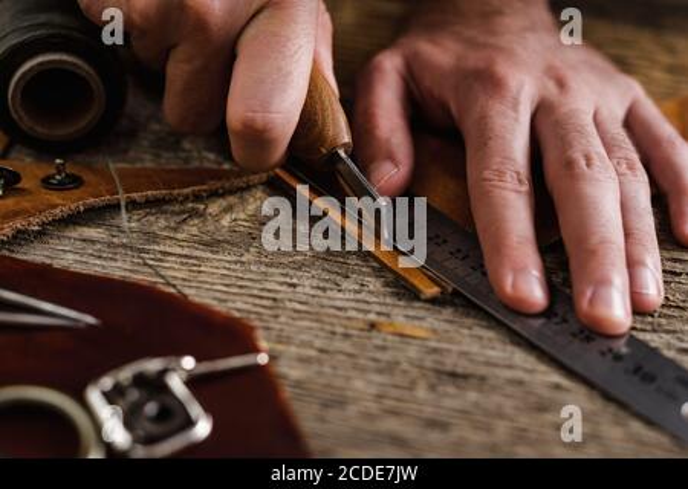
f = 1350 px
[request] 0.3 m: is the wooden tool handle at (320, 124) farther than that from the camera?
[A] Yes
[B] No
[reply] [A]
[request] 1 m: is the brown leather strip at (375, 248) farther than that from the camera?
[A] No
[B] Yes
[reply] [A]
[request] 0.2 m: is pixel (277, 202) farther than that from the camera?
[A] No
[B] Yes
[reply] [B]
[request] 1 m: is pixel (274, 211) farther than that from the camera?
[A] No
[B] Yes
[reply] [A]
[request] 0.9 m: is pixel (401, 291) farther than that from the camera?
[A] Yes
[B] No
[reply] [B]
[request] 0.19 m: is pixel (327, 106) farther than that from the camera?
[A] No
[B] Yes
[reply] [B]
